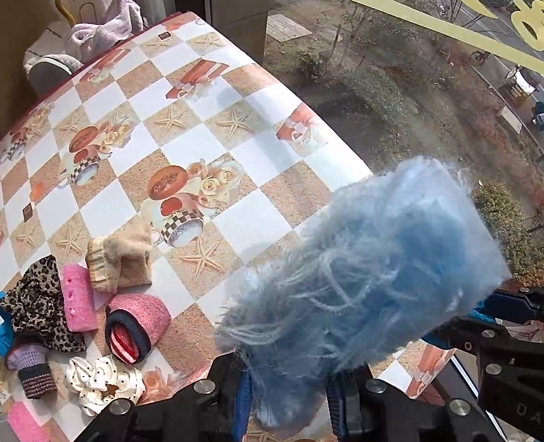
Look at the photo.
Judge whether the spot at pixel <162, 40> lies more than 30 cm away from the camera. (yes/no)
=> yes
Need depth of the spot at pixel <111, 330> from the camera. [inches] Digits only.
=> 8.9
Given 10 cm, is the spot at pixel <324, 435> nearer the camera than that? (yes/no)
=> no
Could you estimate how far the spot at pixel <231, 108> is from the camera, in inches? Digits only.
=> 14.3
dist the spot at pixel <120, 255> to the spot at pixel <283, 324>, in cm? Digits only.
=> 22.5
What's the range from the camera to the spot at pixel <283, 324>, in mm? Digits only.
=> 81
